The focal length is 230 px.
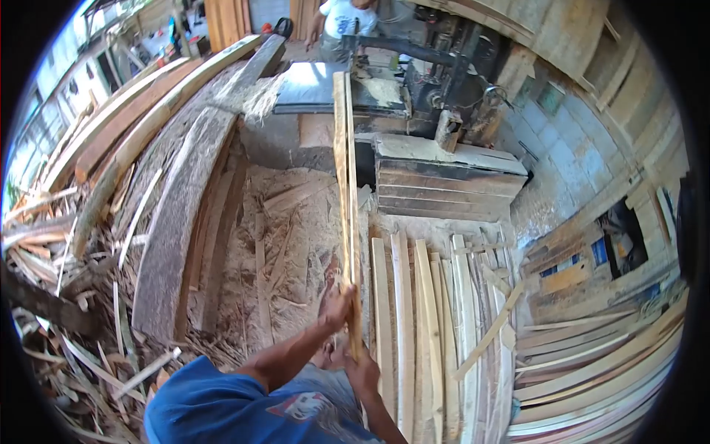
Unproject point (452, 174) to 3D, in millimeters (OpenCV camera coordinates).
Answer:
(650, -344, 1302)

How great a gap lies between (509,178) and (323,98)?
134.9 centimetres

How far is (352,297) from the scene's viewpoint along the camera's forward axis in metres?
0.583

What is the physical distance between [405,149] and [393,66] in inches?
30.05

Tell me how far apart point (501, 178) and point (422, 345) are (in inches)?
50.85

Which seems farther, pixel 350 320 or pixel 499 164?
pixel 499 164

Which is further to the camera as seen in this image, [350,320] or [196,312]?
[196,312]

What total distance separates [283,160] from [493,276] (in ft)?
6.211

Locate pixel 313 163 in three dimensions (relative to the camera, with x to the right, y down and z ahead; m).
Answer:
(-0.264, -0.487, 1.639)

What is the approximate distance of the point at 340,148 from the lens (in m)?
0.866

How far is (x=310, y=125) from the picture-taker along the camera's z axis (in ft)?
4.641

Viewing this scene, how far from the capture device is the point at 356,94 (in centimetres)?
120.9

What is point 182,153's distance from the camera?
97.5 cm

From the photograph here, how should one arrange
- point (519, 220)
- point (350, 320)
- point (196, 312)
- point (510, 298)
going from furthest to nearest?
point (519, 220) → point (510, 298) → point (196, 312) → point (350, 320)

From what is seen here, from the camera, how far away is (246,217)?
1.546 m

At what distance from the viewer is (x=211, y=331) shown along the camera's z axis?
109.9 centimetres

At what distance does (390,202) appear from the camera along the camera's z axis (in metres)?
1.642

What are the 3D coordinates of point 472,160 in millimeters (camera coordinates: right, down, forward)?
(788, -437, 1257)

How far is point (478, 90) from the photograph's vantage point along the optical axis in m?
1.158

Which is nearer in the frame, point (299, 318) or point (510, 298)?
point (299, 318)

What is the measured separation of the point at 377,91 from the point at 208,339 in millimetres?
1820

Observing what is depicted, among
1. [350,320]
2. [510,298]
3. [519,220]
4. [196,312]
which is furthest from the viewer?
[519,220]

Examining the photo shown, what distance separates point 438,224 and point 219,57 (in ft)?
8.924
